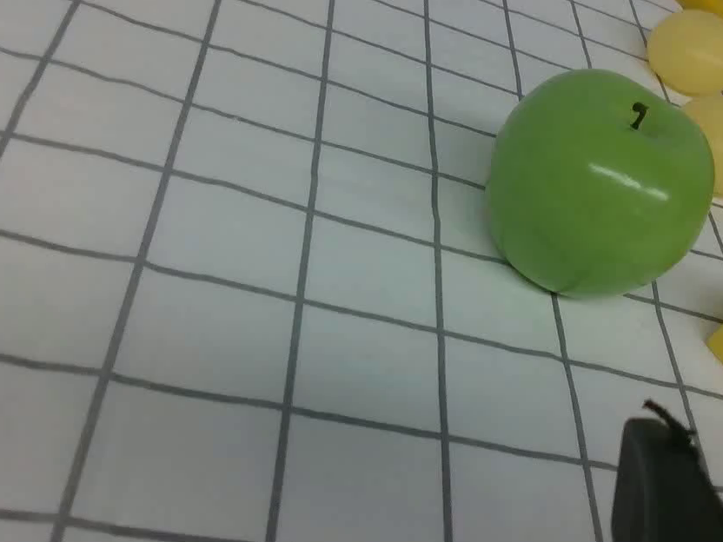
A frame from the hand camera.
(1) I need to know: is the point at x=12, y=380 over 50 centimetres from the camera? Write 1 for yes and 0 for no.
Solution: 0
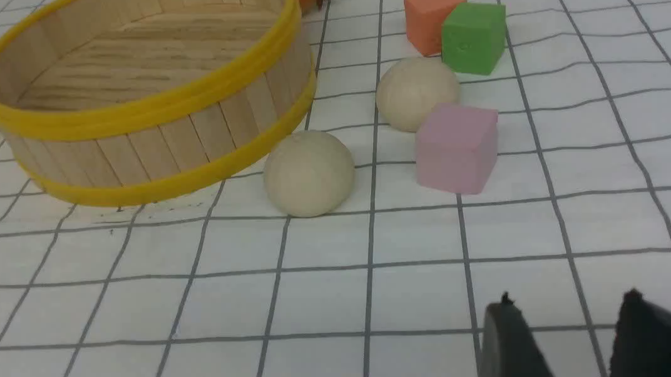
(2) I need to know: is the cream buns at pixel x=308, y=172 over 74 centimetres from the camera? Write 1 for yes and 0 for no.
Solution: 0
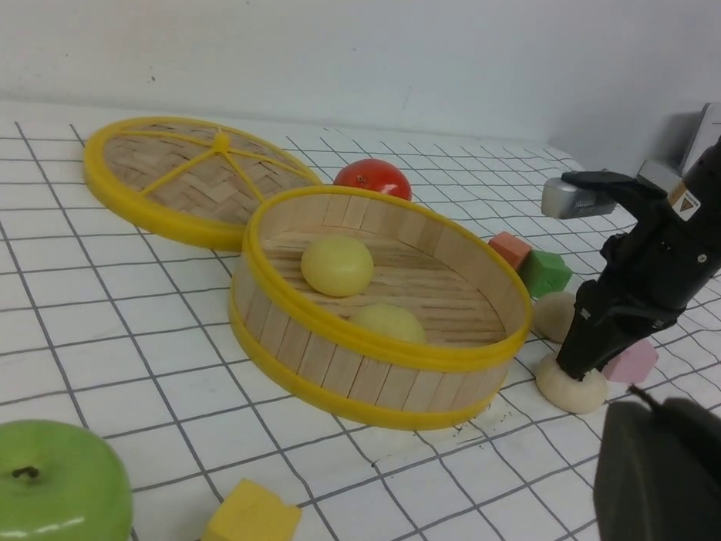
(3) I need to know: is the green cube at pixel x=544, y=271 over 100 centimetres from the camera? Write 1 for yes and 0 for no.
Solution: 0
